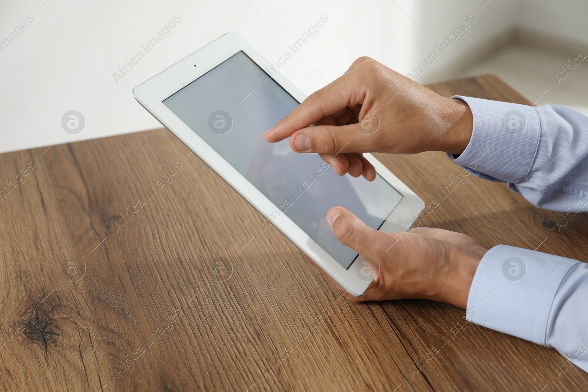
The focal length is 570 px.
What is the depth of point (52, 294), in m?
0.416
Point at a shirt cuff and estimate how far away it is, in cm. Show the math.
Pixel: (517, 291)
Opposite edges: (474, 323), (565, 258)
Size in pixels = sqrt((565 - 474)**2 + (323 - 258)**2) = 112 px
Real size ~ 7.9 cm
Depth = focal length * real size / size in pixels = 570 * 7.9 / 112 = 40.2 cm
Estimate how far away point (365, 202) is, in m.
0.461
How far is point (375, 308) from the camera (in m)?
0.419
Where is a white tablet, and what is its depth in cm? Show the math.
Pixel: (269, 171)
Opposite edges: (173, 65), (373, 277)
Size in pixels = sqrt((373 - 173)**2 + (277 - 65)**2) = 291 px
Real size ~ 21.9 cm
Depth = focal length * real size / size in pixels = 570 * 21.9 / 291 = 42.9 cm
